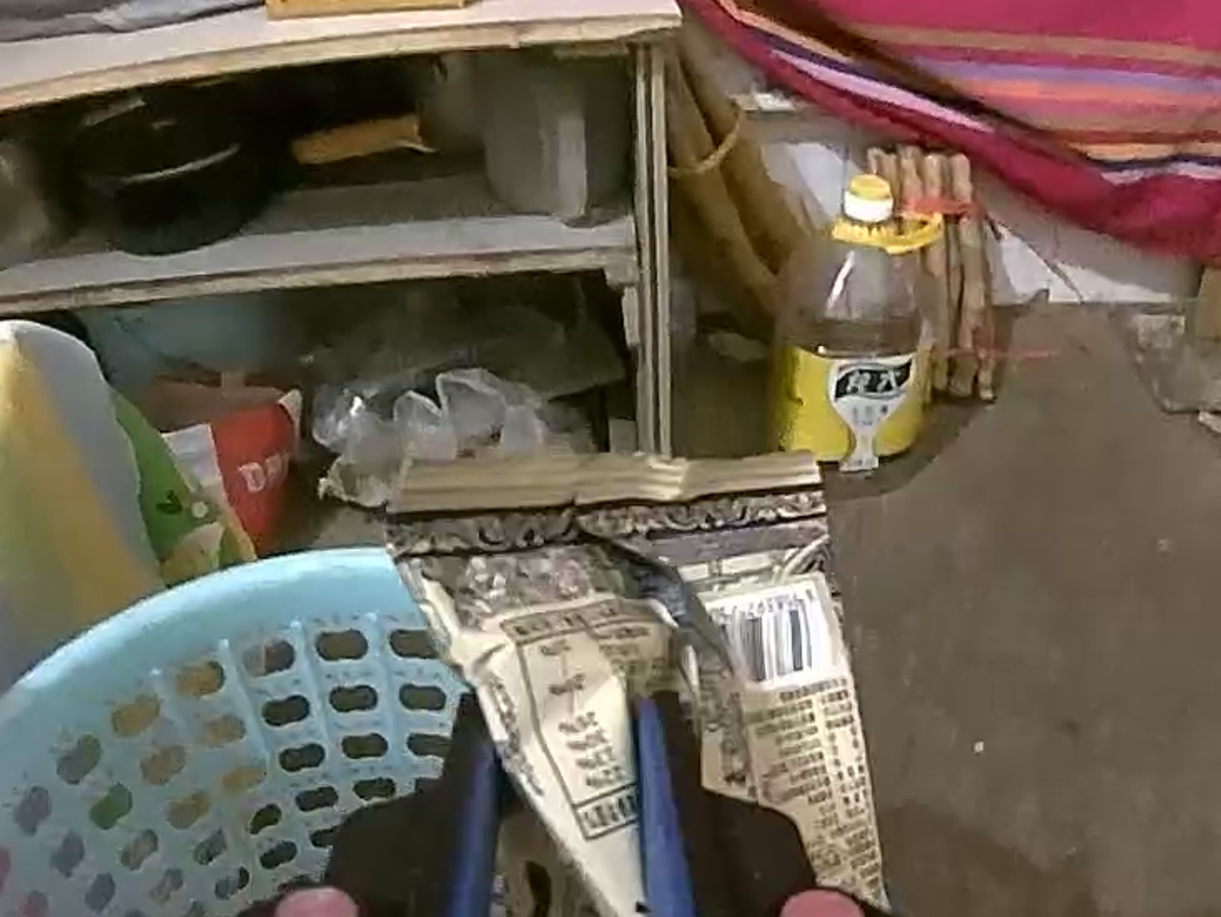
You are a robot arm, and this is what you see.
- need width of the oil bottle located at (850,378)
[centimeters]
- 14.5cm
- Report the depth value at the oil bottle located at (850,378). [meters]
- 0.966m
